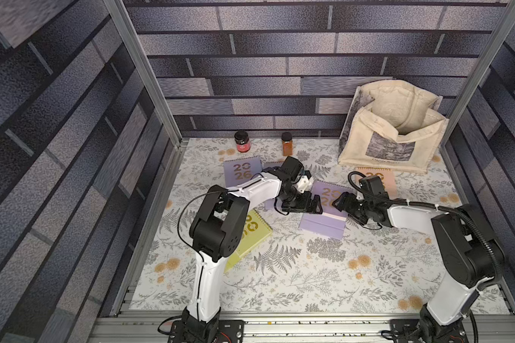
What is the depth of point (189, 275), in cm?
86.1
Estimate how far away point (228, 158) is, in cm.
117.0
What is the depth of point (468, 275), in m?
0.48
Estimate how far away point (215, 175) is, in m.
1.11
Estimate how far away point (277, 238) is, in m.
0.94
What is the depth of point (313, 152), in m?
1.19
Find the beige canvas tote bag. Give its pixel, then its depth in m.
(399, 125), 1.122 m
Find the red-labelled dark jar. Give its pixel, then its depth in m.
(242, 141), 1.130 m
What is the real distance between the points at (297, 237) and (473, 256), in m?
0.56
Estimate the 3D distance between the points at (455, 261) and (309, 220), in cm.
53.1
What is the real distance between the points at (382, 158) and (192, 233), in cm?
76.1
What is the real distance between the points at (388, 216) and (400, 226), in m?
0.04
